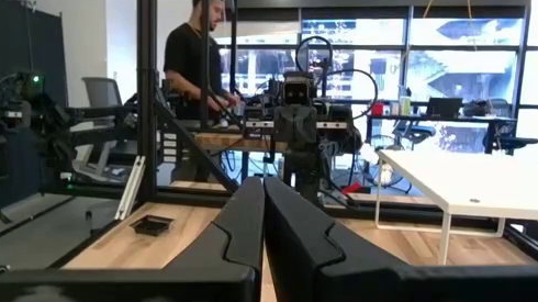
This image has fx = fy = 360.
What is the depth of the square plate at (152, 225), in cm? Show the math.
Real size: about 6.4 cm
Opposite edges: (136, 223), (168, 228)
Size in the image = sqrt((168 - 136)^2 + (228 - 223)^2) = 32 px
Depth = focal length * real size / size in the image = 360 * 6.4 / 32 = 72.0 cm
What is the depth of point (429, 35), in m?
4.288
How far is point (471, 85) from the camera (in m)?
4.251
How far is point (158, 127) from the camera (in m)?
0.846
